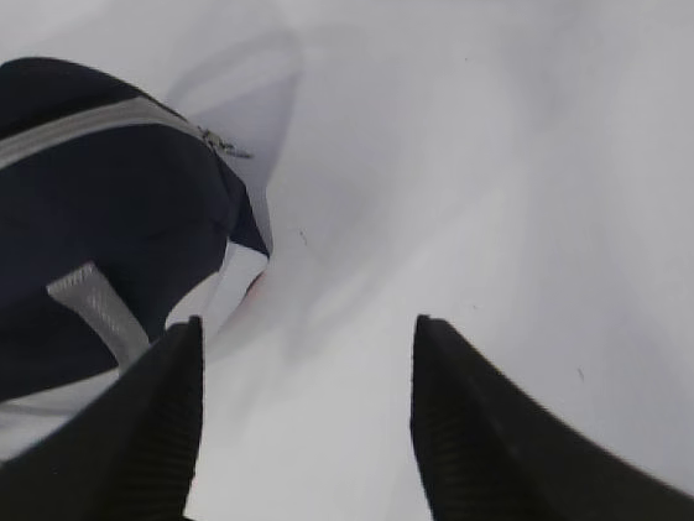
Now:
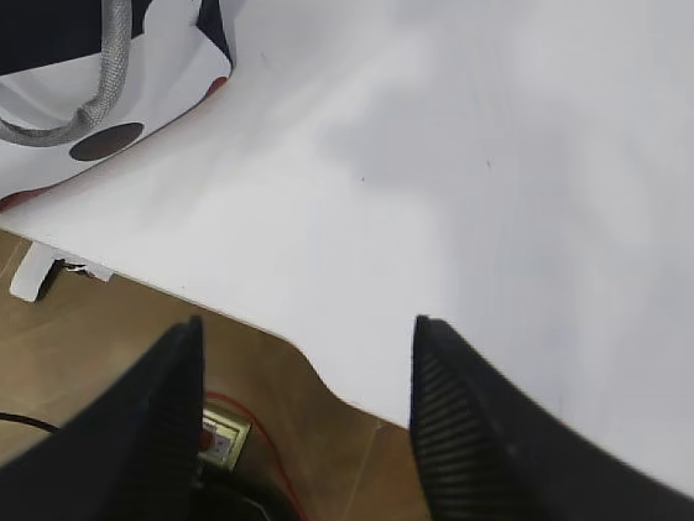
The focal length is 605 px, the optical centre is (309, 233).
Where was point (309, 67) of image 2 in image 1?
[357, 249]
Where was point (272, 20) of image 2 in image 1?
[310, 188]
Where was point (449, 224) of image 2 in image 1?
hidden
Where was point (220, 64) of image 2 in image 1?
[255, 263]
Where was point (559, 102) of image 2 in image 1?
[663, 290]
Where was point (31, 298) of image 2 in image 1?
hidden
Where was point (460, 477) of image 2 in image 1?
on the gripper
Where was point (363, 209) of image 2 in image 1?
hidden
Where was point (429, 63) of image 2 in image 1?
[500, 241]
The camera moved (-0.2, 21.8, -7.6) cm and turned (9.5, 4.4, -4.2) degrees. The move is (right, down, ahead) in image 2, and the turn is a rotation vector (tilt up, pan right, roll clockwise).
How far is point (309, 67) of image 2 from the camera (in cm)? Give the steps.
Match in image 1: (357, 249)
Lens distortion: small
Corrected for the turn = (357, 249) rotated by (-9.5, -4.4, 4.2) degrees = (306, 352)
Disparity in y = 352 − 67 = 285 px
Pixels from centre = 352 − 233 = 119 px
Depth = (focal length × move down − pixels from centre × move ahead) ÷ disparity = (605 × 21.8 − 119 × (-7.6)) ÷ 285 = (13189 − (-904.4)) ÷ 285 = 14093.4 ÷ 285 = 49.5 cm
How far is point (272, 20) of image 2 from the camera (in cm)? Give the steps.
Match in image 1: (310, 188)
Lens distortion: small
Corrected for the turn = (310, 188) rotated by (-9.5, -4.4, 4.2) degrees = (263, 287)
Disparity in y = 287 − 20 = 267 px
Pixels from centre = 287 − 233 = 54 px
Depth = (focal length × move down − pixels from centre × move ahead) ÷ disparity = (605 × 21.8 − 54 × (-7.6)) ÷ 267 = (13189 − (-410.4)) ÷ 267 = 13599.4 ÷ 267 = 50.9 cm
